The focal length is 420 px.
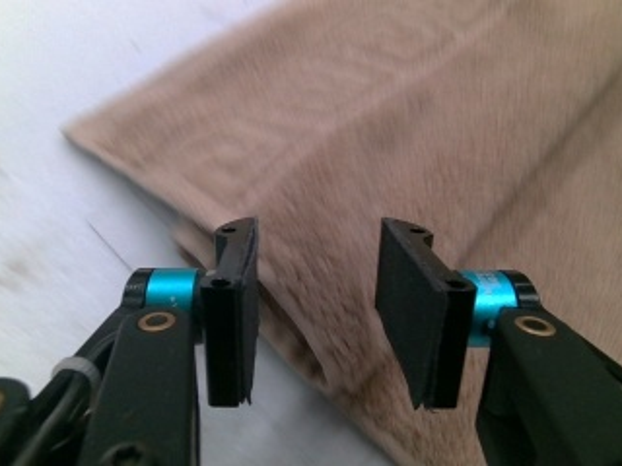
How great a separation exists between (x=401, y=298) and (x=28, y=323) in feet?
0.369

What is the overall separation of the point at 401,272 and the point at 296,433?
0.059 meters

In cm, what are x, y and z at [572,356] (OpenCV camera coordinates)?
(3.9, 1.8, 6.6)

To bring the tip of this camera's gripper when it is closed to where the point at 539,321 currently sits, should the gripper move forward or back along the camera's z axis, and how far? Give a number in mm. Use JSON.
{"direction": "back", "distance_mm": 39}

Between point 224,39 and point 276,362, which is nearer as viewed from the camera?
point 276,362

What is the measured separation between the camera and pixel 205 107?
0.172m

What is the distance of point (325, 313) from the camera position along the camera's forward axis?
0.383 feet

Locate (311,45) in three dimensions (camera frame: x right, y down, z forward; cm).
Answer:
(0.0, -9.1, 20.4)

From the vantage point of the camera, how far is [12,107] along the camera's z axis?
0.168 meters

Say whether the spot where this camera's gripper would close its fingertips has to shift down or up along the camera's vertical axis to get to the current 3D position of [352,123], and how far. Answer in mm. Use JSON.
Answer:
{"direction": "up", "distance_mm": 51}

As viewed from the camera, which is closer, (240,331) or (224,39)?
(240,331)

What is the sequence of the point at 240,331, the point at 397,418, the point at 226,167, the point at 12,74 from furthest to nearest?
1. the point at 12,74
2. the point at 226,167
3. the point at 397,418
4. the point at 240,331

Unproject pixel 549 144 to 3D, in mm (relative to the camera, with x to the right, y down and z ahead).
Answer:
(99, -37, 184)

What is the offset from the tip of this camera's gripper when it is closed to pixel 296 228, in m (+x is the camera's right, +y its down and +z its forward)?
(-0.006, -0.008, 0.022)

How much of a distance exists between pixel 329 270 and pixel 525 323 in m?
0.064

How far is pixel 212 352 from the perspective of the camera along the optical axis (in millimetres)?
73

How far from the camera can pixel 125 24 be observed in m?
0.202

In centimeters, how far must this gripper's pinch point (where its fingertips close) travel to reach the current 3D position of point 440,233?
5.4

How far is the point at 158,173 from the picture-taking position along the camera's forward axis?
0.156 m

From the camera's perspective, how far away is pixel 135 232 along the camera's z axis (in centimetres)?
14.3

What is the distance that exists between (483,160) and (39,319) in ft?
0.558

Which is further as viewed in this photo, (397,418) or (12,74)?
(12,74)

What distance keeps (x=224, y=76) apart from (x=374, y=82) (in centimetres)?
6.7

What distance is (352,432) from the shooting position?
4.54 inches

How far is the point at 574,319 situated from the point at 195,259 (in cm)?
11.6

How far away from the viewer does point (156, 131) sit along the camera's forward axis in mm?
165

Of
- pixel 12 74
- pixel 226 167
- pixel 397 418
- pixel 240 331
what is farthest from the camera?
pixel 12 74
